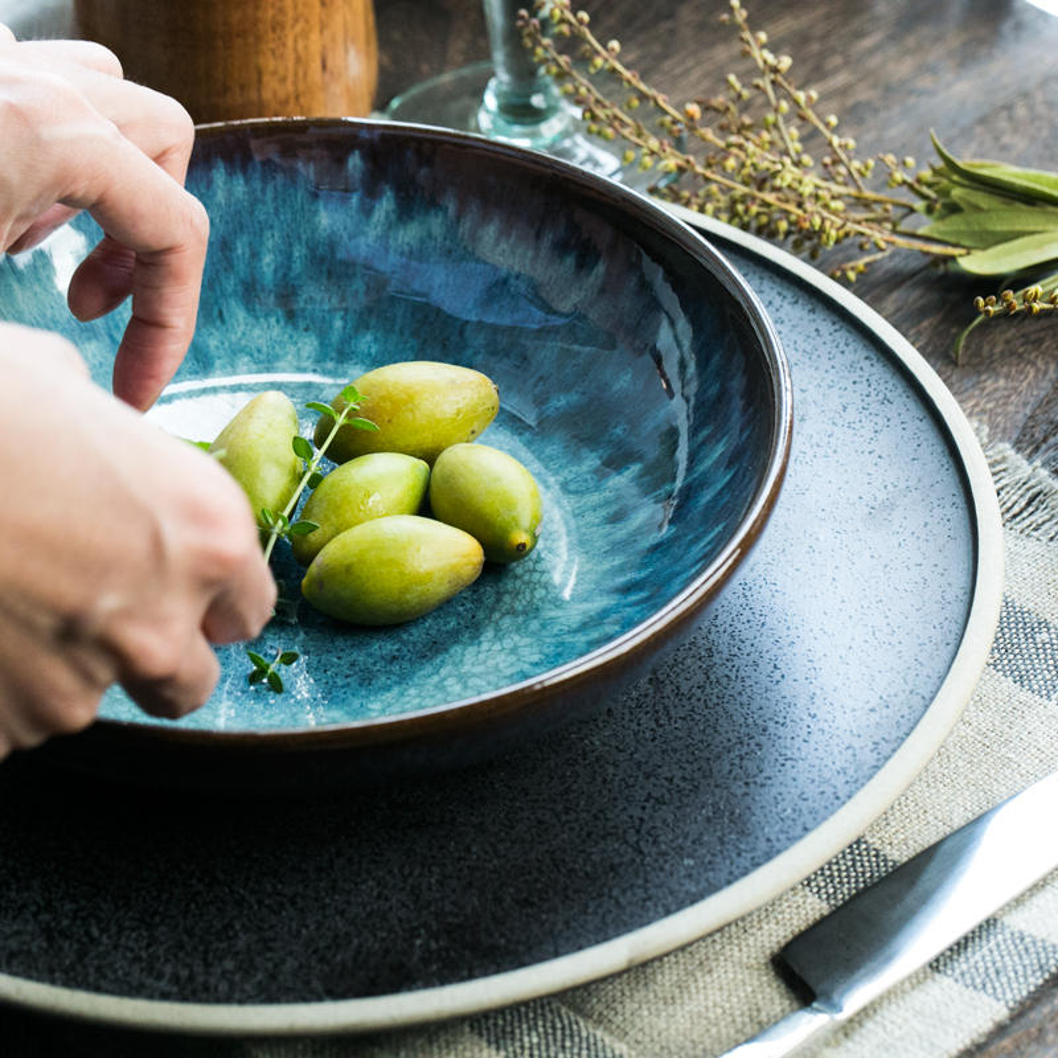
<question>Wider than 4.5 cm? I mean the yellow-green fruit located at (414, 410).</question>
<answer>no</answer>
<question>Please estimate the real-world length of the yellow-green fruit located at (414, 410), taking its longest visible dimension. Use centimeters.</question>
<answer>4.6 cm</answer>
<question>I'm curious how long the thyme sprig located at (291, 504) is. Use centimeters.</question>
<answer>7.4 cm</answer>
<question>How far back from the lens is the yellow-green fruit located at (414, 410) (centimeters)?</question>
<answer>47.6 cm</answer>
